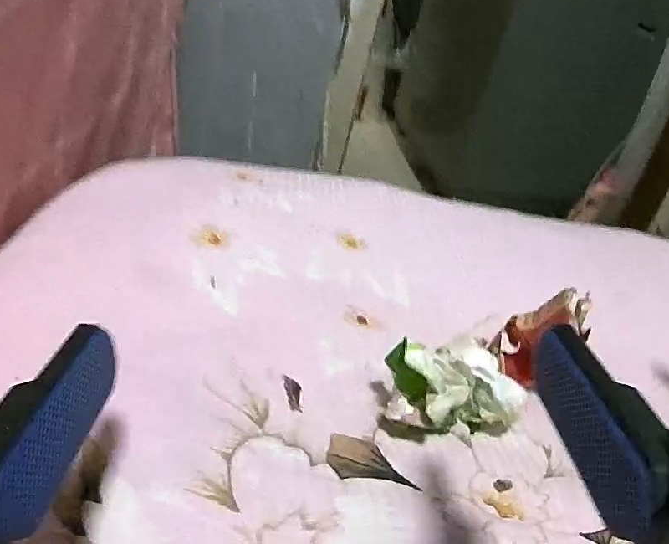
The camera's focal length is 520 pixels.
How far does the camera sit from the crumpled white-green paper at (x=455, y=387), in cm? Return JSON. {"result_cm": 17.0}
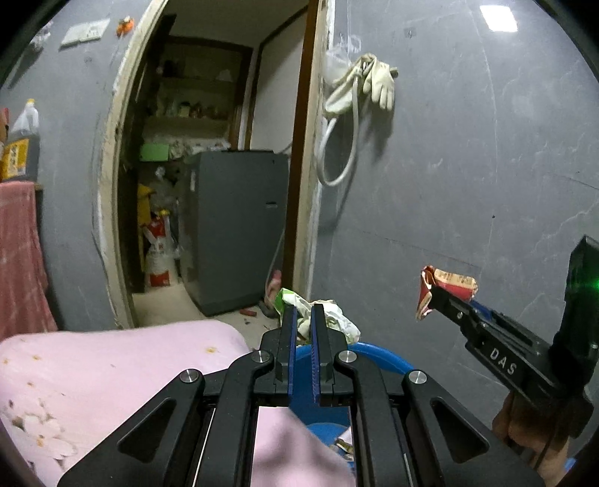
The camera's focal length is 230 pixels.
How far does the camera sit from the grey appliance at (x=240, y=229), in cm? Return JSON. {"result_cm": 111.2}
